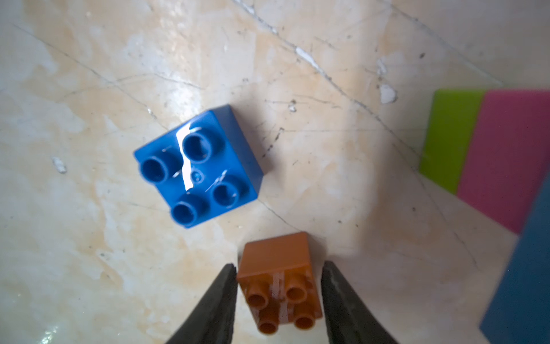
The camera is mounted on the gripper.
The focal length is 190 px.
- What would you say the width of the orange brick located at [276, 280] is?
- about 30 millimetres
